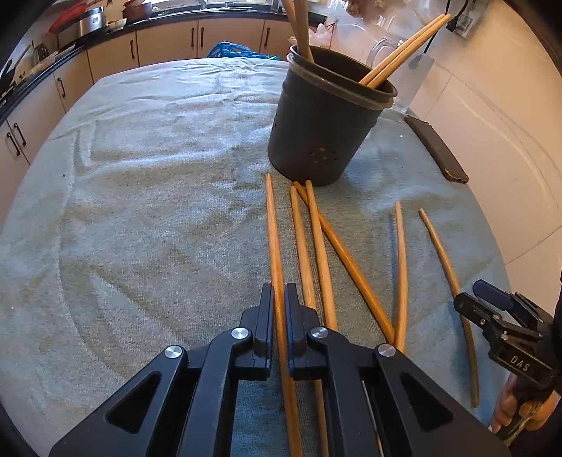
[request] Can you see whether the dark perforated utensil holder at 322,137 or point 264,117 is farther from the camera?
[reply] point 264,117
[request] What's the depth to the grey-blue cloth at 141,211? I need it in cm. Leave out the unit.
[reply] 13.9
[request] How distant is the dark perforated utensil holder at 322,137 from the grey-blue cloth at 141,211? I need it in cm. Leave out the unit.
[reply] 14.4
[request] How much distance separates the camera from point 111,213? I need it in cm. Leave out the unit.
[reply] 13.2
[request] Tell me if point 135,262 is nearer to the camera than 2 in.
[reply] no
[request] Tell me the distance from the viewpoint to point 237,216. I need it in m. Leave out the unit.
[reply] 0.154
